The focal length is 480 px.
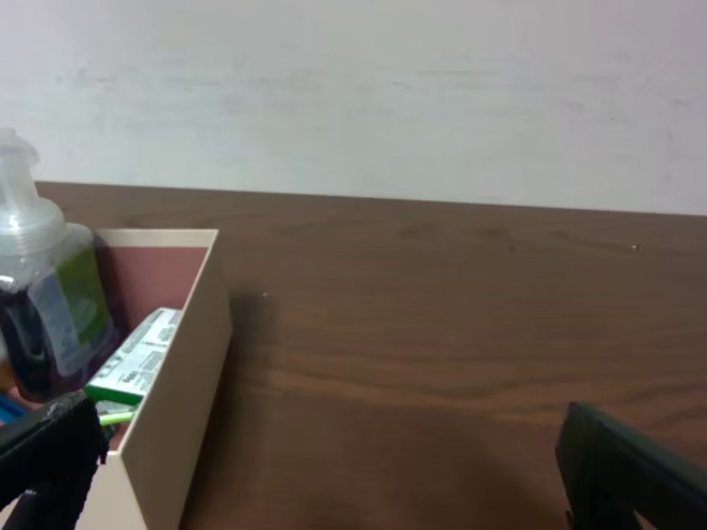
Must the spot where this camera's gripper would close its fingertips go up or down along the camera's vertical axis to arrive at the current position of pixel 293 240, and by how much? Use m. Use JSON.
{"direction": "up", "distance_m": 0.061}

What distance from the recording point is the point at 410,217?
567 millimetres

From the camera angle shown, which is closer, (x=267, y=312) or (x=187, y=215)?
(x=267, y=312)

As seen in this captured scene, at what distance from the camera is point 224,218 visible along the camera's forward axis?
0.552m

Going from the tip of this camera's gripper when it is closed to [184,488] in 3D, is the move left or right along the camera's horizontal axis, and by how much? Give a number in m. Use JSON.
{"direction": "left", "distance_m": 0.083}

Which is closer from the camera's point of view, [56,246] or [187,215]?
[56,246]

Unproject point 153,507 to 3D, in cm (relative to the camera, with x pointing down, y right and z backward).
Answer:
(10.6, -8.7, -20.3)

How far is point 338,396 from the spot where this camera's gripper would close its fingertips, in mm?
235

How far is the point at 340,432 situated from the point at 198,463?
0.287 ft

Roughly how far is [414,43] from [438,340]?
12.97 inches

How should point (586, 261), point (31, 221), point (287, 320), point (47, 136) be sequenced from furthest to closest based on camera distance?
point (47, 136), point (586, 261), point (287, 320), point (31, 221)

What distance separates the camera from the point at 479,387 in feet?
1.102

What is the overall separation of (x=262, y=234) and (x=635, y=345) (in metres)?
0.360

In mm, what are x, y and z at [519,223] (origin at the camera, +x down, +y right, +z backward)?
(-48, 189, -562)

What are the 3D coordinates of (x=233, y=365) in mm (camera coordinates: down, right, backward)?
(74, -88, -345)

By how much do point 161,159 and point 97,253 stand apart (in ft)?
1.068

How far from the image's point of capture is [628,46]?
1.644 ft

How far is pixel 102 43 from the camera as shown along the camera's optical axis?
0.550 m

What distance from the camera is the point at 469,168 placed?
0.584 m

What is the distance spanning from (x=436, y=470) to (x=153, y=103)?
20.99 inches

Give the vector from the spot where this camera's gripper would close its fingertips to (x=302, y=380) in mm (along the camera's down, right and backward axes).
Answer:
(47, -30, -241)

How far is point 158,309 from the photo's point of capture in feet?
1.153

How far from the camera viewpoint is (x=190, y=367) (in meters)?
0.258

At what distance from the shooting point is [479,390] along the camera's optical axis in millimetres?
333

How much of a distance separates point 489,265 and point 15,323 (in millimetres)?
395

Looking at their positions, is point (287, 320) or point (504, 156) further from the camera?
point (504, 156)

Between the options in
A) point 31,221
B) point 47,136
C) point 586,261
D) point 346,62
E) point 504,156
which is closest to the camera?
point 31,221
